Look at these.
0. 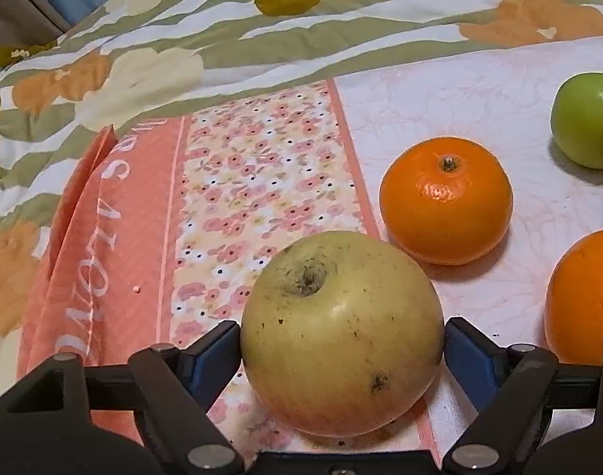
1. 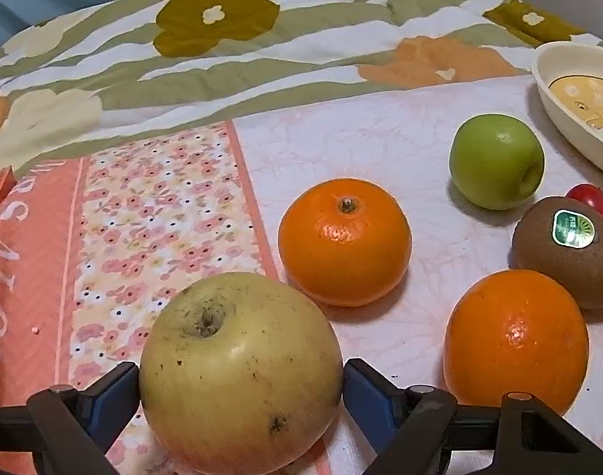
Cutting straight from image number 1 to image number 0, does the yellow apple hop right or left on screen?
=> Right
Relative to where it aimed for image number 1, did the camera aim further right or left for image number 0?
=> Left
